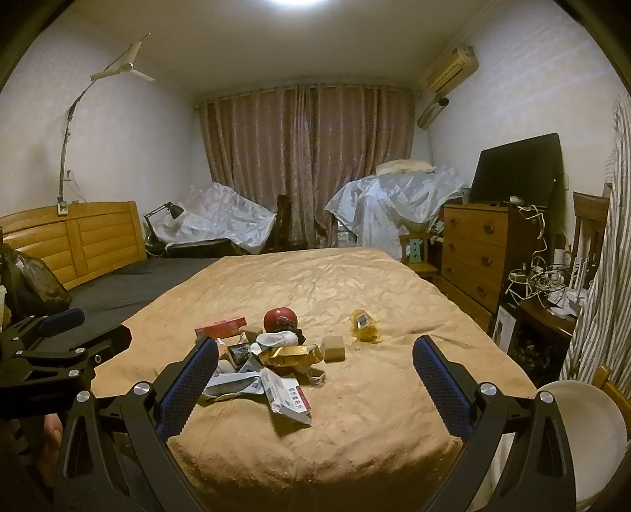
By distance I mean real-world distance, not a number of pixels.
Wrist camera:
The segment joining the spot at column 511, row 191 and the spot at column 479, row 281 has a length of 0.68 meters.
Of the pair the spot at column 205, row 88 and the spot at column 501, row 142, the one farther out is the spot at column 205, row 88.
The camera depth at the spot at column 511, row 191 is 1.19 meters.
The spot at column 205, row 88 and the spot at column 428, row 169 sit about 2.88 meters from each other.
